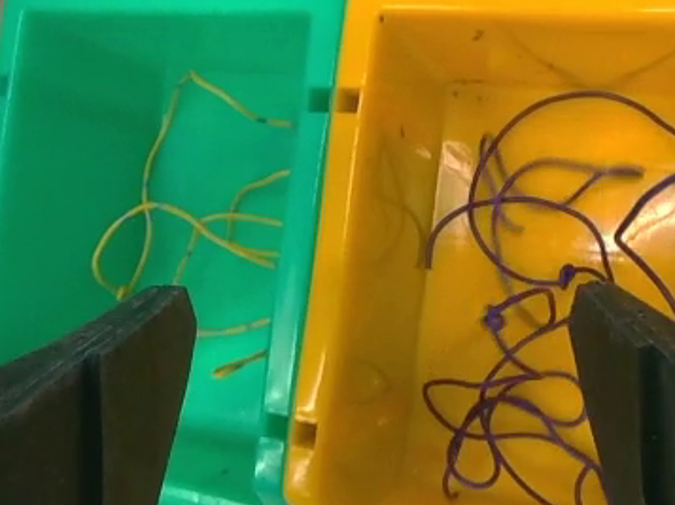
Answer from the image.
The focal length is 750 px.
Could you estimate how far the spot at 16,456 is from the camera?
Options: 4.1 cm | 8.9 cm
8.9 cm
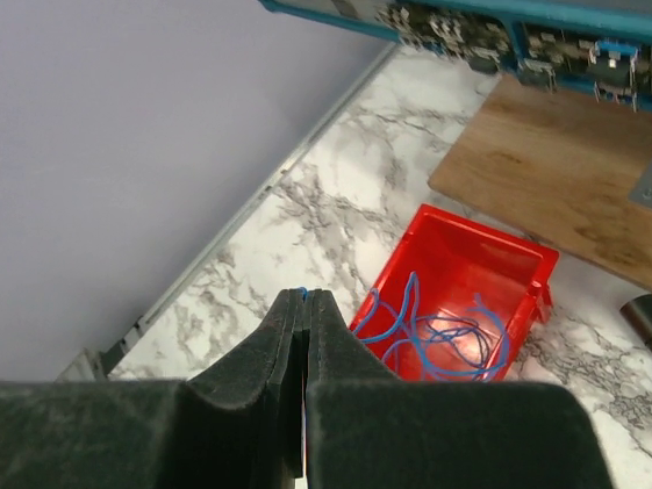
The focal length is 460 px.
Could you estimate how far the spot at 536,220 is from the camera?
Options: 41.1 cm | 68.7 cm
41.1 cm
